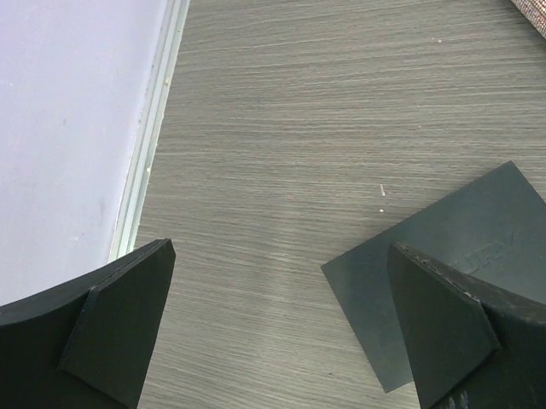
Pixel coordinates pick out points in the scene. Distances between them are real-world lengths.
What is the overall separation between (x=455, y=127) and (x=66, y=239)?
0.386 m

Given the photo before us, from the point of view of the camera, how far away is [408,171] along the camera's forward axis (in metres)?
0.303

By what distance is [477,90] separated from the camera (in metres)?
0.299

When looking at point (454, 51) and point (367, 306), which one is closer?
point (367, 306)

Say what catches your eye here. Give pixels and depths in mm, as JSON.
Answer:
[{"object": "flat black box", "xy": [470, 264], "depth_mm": 249}]

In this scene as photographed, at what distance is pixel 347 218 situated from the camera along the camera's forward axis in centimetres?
31.2

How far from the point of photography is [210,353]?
0.328 metres

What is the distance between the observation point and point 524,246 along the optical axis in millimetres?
240

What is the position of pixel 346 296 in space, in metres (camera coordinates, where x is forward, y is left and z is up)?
(0.273, -0.055, -0.069)

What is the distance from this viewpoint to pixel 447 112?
304mm

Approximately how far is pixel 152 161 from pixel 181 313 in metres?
0.166

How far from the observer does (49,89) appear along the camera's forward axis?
357 mm

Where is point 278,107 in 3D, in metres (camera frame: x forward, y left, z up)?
(0.363, -0.006, 0.095)

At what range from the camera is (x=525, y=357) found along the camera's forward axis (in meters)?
0.064

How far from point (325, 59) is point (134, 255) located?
29.8cm

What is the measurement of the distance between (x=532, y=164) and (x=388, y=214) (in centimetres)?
11.3

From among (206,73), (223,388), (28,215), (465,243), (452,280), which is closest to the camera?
(452,280)

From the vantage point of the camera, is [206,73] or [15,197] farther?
[206,73]
